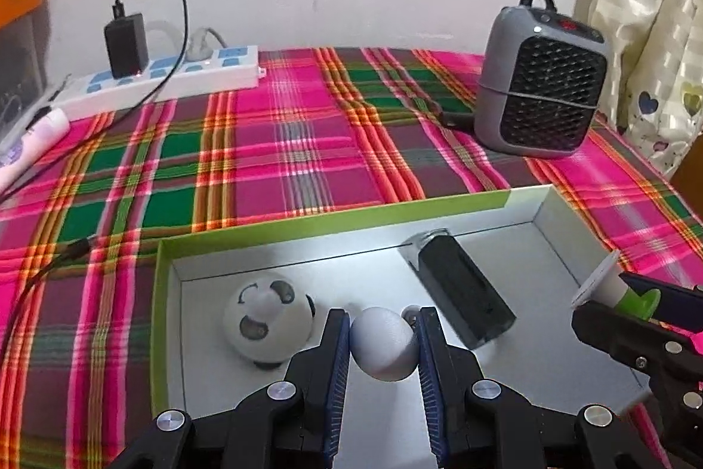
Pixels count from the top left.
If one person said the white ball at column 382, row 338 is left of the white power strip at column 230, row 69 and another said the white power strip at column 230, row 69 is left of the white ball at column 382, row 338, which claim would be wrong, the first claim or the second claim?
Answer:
The first claim.
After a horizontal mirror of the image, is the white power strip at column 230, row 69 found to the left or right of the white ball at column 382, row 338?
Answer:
Right.
